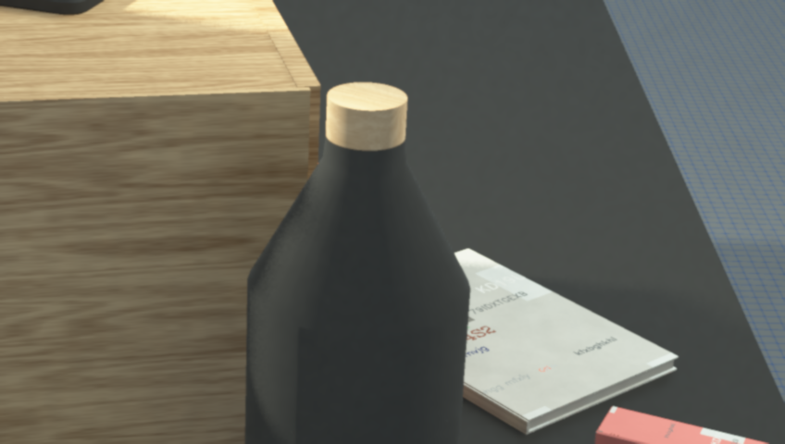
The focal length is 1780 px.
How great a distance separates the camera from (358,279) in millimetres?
661

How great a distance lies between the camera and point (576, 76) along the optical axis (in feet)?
5.39

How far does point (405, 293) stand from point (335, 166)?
0.05 meters

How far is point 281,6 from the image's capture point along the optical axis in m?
1.80

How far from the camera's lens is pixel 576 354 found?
3.692ft

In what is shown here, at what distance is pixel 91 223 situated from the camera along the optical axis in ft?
2.49

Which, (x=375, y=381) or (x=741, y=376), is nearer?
(x=375, y=381)

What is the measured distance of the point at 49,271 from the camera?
76.3 centimetres

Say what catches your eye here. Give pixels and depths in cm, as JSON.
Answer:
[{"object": "book", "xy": [544, 351], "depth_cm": 112.8}]

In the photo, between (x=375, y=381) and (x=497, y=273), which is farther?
(x=497, y=273)

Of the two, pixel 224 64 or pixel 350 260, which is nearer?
pixel 350 260

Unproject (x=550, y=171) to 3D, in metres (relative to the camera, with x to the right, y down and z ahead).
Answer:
(0.127, -0.041, 1.428)

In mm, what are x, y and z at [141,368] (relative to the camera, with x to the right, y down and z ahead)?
(-112, 65, 793)

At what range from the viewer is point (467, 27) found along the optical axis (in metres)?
1.76

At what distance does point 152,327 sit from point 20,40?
0.14 metres

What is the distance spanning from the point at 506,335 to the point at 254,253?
0.39 m

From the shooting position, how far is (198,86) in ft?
2.47

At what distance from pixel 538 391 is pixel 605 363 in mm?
61
